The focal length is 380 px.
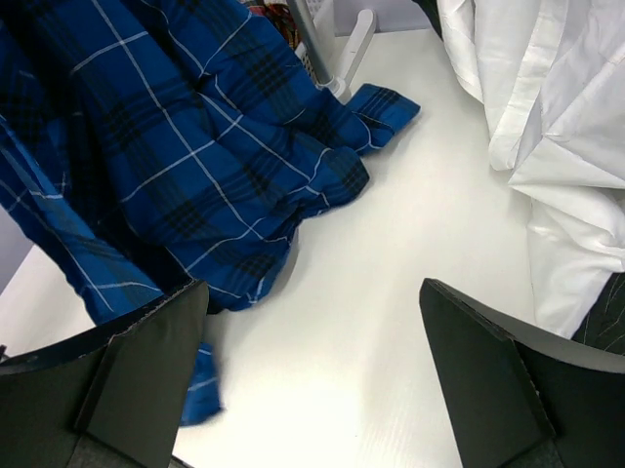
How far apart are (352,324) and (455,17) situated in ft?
1.220

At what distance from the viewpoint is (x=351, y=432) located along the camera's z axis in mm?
386

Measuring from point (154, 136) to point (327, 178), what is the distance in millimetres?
202

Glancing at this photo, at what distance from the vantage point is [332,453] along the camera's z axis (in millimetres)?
383

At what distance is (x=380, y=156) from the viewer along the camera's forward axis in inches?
20.95

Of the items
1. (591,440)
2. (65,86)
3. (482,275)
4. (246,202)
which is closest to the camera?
(591,440)

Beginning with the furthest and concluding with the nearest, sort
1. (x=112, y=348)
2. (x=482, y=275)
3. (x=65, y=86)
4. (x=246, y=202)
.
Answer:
(x=246, y=202)
(x=482, y=275)
(x=65, y=86)
(x=112, y=348)

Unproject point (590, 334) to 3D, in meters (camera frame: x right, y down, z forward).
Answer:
(0.244, 0.086, 0.336)

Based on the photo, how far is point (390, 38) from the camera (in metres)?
0.638

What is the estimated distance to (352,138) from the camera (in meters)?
0.498

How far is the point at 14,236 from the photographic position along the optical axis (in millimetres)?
734

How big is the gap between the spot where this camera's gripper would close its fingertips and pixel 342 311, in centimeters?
30.8

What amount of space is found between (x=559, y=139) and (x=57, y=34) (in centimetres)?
42.5

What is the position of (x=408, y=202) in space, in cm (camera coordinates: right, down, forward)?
(11.7, -4.5, 48.3)

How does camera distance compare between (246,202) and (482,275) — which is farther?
(246,202)

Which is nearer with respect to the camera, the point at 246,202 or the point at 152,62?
the point at 152,62

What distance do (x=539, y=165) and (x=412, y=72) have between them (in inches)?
13.06

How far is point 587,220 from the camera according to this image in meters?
0.326

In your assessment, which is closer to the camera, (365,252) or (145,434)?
(145,434)

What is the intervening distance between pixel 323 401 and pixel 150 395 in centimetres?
34.0

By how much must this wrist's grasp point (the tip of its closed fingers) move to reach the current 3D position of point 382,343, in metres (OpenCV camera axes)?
(0.073, 0.095, 0.266)

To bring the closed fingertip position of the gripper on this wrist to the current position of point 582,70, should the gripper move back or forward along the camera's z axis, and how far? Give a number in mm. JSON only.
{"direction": "forward", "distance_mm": 150}

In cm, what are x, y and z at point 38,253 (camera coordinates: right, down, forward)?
(-52.5, 2.8, 71.5)

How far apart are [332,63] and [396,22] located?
0.131m

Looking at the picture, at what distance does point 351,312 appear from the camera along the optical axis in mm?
444

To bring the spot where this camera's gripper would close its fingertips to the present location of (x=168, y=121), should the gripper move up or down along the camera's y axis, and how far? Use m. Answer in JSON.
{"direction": "up", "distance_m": 0.140}

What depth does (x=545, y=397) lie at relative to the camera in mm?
70
